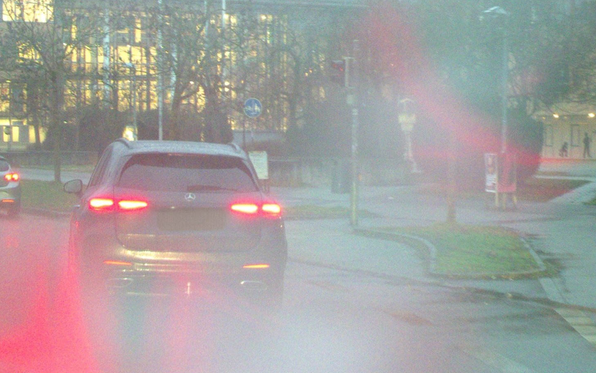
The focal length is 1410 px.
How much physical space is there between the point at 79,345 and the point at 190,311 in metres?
0.94

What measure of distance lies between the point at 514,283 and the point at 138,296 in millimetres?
6810

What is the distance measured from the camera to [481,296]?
584 inches

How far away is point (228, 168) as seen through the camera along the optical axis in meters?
11.6

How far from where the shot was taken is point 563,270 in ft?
57.8

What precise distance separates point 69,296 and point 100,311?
0.28 m

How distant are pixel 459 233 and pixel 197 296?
39.9 ft

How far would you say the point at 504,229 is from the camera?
23.9 metres

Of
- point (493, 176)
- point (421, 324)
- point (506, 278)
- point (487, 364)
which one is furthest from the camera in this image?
point (493, 176)

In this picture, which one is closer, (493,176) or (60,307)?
(60,307)

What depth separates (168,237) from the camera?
37.7ft

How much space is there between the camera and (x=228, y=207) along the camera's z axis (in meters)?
11.6

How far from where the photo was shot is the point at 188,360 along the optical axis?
1148cm

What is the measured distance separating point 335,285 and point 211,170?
1.40 meters

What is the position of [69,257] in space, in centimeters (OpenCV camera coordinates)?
(-184, 57, 1137)

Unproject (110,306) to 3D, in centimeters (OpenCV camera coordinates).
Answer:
(-152, 96, 1141)

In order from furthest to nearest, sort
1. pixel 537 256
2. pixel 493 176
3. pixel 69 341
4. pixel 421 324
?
1. pixel 493 176
2. pixel 537 256
3. pixel 421 324
4. pixel 69 341

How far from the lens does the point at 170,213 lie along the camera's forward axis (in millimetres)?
11423

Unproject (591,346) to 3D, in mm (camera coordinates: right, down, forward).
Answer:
(2344, 1269, 11188)

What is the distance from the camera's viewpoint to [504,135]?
3742 centimetres

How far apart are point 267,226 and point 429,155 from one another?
136 ft

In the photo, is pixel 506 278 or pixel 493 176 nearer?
pixel 506 278

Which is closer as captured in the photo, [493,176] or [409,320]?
[409,320]
